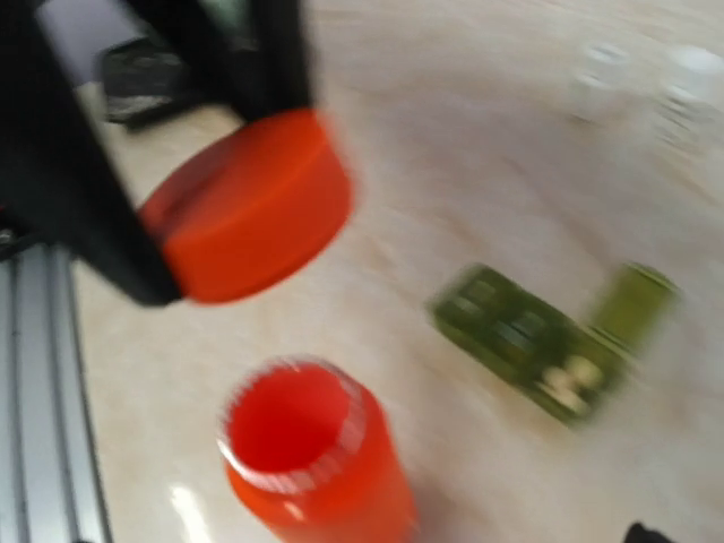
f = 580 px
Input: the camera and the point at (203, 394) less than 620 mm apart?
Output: Yes.
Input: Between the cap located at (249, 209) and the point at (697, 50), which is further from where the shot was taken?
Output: The point at (697, 50).
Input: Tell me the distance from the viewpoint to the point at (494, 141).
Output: 386 mm.
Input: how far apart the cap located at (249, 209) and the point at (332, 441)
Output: 75 mm.
